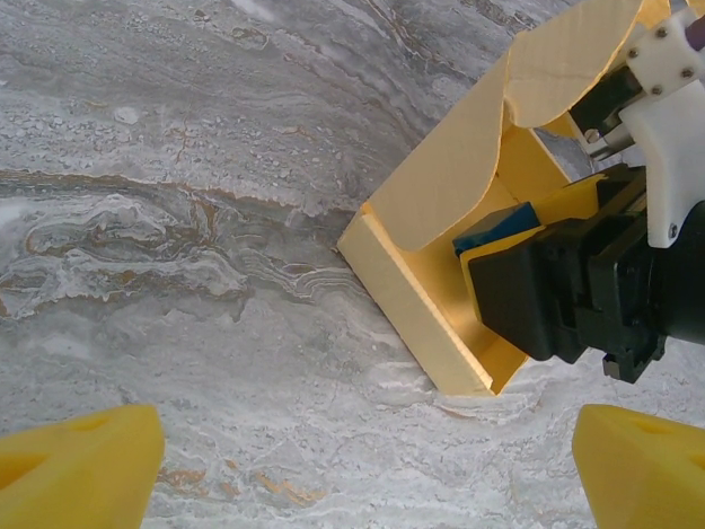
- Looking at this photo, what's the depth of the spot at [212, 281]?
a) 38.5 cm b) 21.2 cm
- b) 21.2 cm
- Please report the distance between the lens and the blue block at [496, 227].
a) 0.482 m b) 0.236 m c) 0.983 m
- b) 0.236 m
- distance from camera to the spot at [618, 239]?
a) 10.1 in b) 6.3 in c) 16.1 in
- b) 6.3 in
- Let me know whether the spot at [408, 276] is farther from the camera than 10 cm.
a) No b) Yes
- b) Yes
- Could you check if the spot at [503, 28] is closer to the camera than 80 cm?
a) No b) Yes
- b) Yes
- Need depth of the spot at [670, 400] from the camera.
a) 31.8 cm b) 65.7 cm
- a) 31.8 cm
